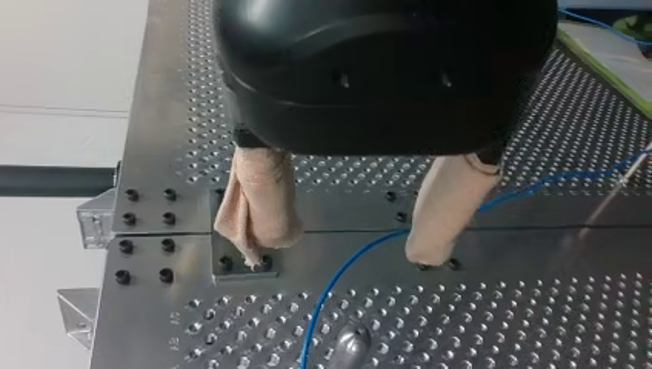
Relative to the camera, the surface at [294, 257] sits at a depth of 39 centimetres.
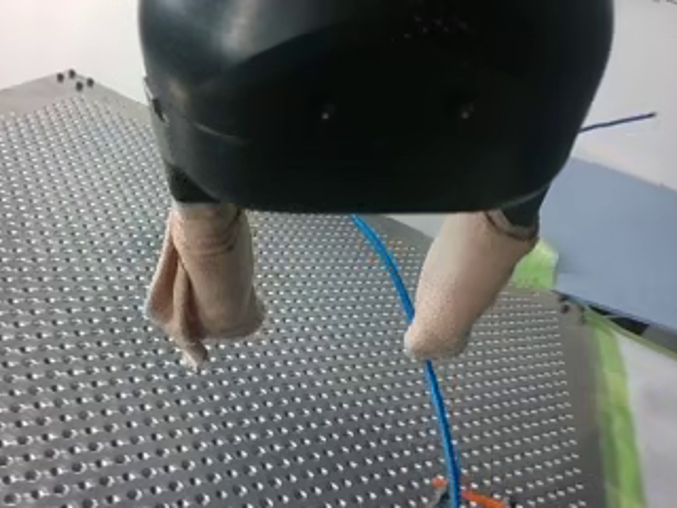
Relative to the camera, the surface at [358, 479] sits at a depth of 49 centimetres.
